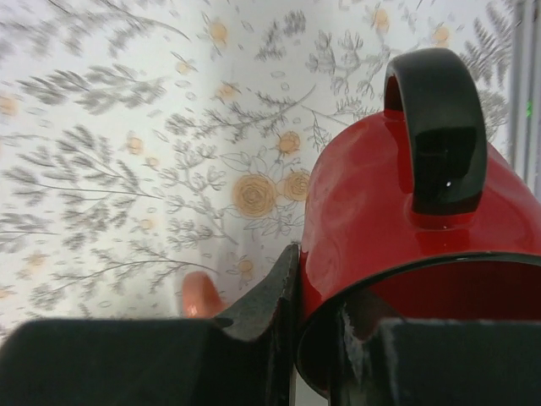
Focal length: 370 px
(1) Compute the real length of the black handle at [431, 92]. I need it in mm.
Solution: About 40 mm.
